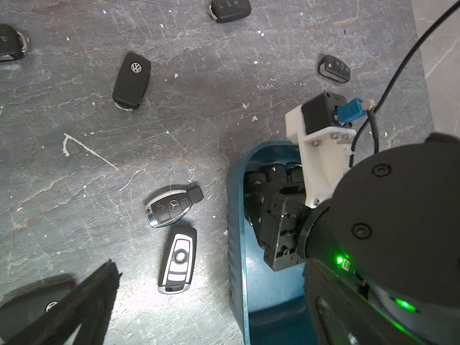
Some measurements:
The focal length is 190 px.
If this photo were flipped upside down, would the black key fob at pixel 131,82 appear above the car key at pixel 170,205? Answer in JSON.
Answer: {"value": "no"}
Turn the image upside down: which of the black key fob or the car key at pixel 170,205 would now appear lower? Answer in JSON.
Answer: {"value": "the black key fob"}
